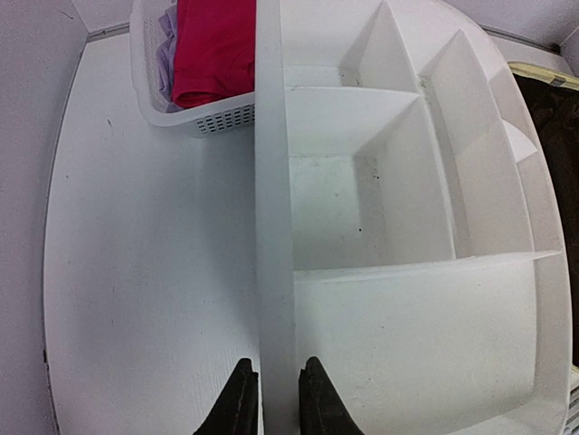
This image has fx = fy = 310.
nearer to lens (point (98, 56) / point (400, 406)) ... Point (400, 406)
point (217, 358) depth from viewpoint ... 12.1 inches
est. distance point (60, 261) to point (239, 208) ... 9.8 inches
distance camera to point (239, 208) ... 13.9 inches
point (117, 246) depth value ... 13.2 inches
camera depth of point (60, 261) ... 12.8 inches
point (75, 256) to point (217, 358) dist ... 8.6 inches
